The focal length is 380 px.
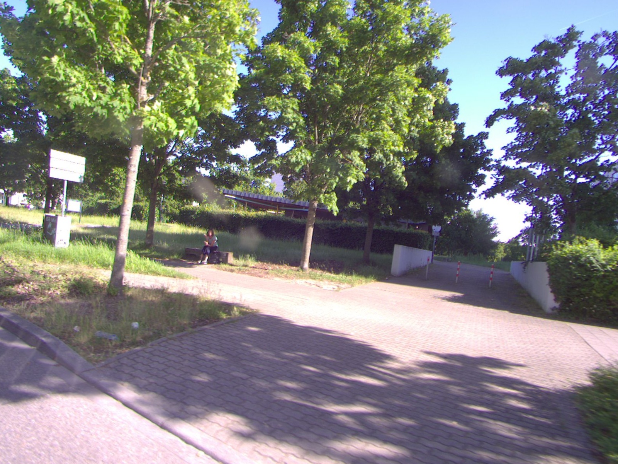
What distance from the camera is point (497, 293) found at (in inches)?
556

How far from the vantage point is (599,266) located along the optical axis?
9840 mm

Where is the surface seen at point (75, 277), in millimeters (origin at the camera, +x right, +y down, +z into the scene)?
(-4067, 766, 6461)

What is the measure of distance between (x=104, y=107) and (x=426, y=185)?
50.6 ft

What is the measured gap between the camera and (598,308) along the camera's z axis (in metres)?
9.89

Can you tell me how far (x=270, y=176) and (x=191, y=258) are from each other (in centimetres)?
444

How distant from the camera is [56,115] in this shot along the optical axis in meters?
6.88

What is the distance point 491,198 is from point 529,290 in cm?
390

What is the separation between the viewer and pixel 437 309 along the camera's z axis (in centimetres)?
945

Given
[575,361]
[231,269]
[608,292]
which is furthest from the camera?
[231,269]

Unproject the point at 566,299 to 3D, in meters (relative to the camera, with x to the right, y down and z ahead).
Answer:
(6.73, 1.71, 10.23)

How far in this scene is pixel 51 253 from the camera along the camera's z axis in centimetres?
986

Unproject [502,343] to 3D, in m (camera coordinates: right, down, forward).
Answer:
(3.32, 1.84, 6.63)

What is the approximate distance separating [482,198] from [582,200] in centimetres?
422

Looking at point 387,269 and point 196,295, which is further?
point 387,269

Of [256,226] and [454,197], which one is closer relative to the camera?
[454,197]

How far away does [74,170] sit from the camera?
11103 mm

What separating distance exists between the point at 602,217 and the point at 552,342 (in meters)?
12.4

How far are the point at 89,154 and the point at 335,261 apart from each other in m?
12.2

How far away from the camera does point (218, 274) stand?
11.0 meters

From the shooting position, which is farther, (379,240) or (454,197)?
(379,240)

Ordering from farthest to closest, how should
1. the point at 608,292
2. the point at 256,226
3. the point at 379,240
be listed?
the point at 256,226, the point at 379,240, the point at 608,292

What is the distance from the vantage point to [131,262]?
9.86 meters
